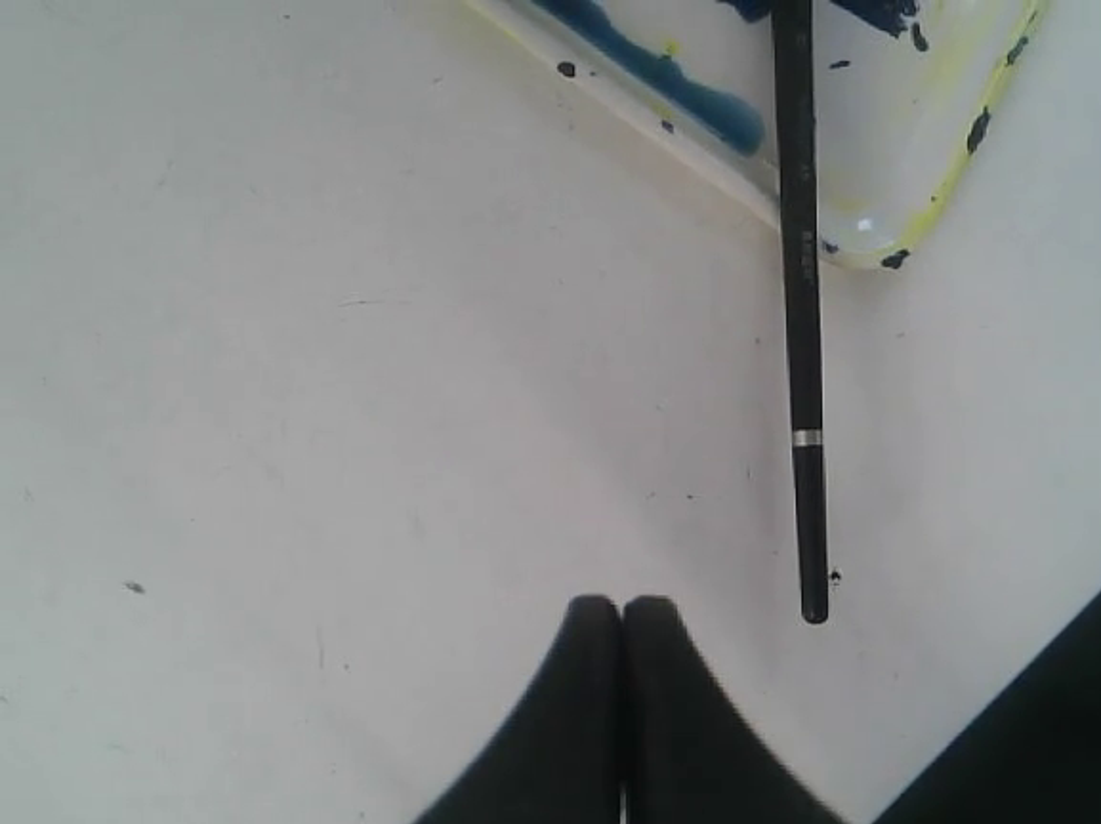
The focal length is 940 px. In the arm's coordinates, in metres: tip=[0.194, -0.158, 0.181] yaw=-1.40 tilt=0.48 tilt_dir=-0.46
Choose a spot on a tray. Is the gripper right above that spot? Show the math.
Tray: at (913, 75)
Where the gripper would land: (450, 536)
Offset right in the image ≈ 0.153 m
Offset up in the image ≈ 0.149 m
Image right, in the arm's axes = (cos(yaw), sin(yaw)) = (cos(-1.40), sin(-1.40)) = (0.170, -0.985)
Image up, in the arm's axes = (-sin(yaw), cos(yaw)) = (0.985, 0.170)
Move = offset right × image right + offset up × image up = 0.153 × (0.170, -0.985) + 0.149 × (0.985, 0.170) = (0.173, -0.125) m
Goal = tip + move = (0.194, -0.158) + (0.173, -0.125) = (0.367, -0.283) m
Length of the move = √(0.173² + (-0.125)²) = 0.213 m
Lined up (within 0.02 m)? 0.213 ≥ 0.02, so no
